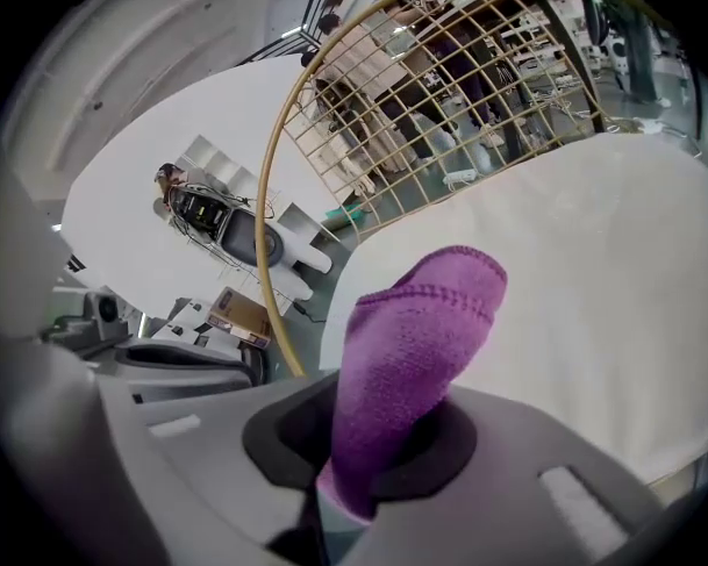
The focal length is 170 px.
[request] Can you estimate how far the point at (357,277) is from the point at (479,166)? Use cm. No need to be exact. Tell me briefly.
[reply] About 119 cm.
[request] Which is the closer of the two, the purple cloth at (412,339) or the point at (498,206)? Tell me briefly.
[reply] The closer one is the purple cloth at (412,339).
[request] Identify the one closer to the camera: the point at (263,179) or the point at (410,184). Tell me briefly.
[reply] The closer one is the point at (263,179).
